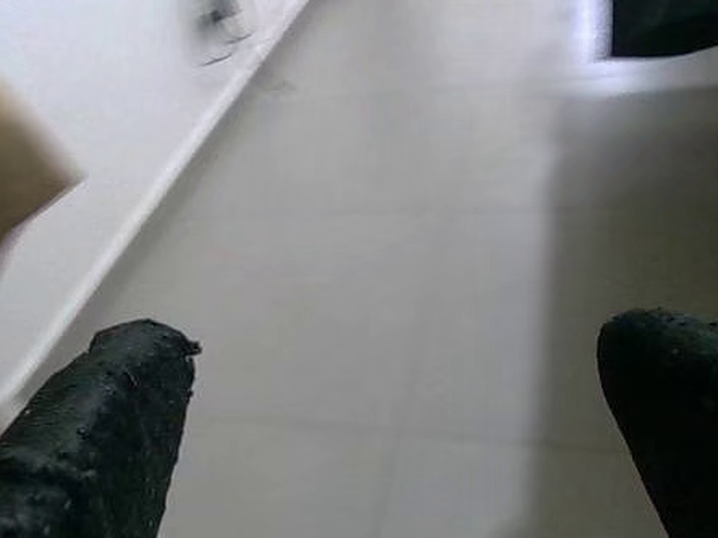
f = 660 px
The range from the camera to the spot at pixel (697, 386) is 0.08 metres.
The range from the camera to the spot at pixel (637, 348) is 0.09 metres.
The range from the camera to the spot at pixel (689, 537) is 0.08 metres.
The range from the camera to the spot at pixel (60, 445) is 0.06 metres.
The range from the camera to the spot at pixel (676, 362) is 0.08 metres.
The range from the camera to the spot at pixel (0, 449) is 0.06 metres.
